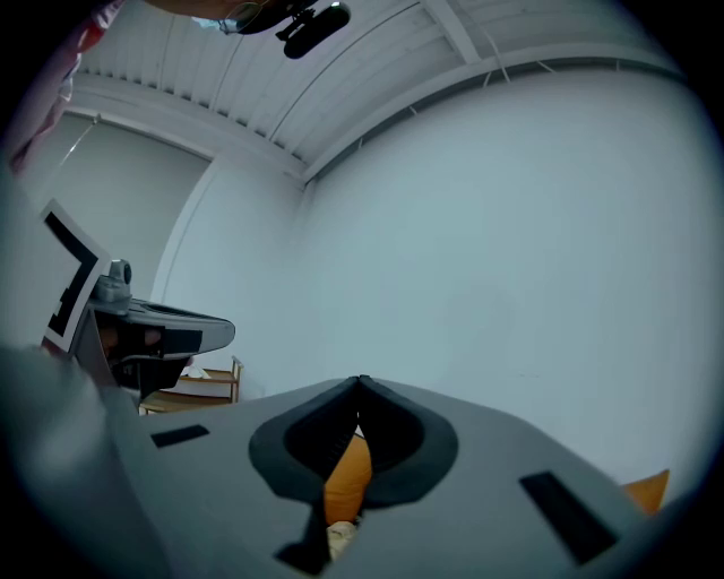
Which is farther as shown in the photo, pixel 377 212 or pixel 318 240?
pixel 318 240

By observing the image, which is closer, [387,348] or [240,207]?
[387,348]

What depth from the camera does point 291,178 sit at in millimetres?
1540

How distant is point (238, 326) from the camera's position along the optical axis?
1.172m

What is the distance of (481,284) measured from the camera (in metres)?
0.495

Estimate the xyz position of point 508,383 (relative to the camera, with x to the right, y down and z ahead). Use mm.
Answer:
(413, 268, 362)

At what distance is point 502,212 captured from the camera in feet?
1.591

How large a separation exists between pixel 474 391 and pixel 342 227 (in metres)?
1.086

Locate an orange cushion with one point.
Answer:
(348, 476)

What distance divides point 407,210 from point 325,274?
609mm

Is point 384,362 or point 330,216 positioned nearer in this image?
point 384,362

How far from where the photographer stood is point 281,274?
1463 mm

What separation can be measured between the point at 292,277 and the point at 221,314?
0.643m

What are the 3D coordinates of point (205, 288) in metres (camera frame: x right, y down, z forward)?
(-1.184, -0.008, 1.011)

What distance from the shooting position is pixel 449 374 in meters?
0.480

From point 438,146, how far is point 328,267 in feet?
3.170

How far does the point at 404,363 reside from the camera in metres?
0.591

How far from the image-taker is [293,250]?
145.6cm
